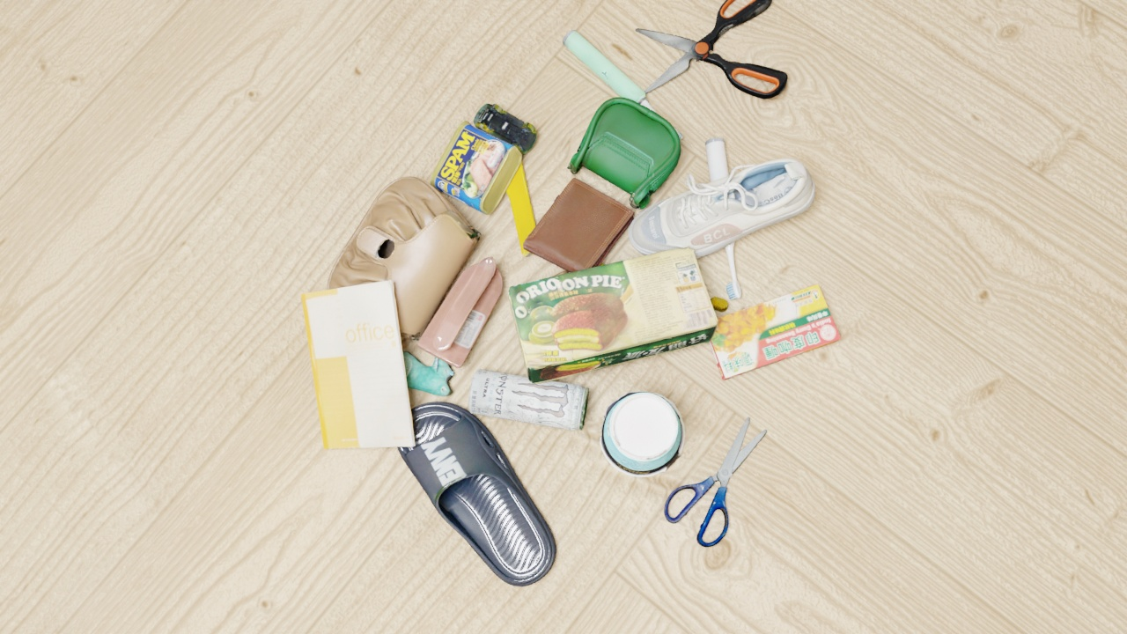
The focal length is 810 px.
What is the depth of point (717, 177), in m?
1.06
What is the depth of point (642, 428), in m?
0.92
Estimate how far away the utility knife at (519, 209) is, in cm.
110.0
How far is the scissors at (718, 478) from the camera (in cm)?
100.7
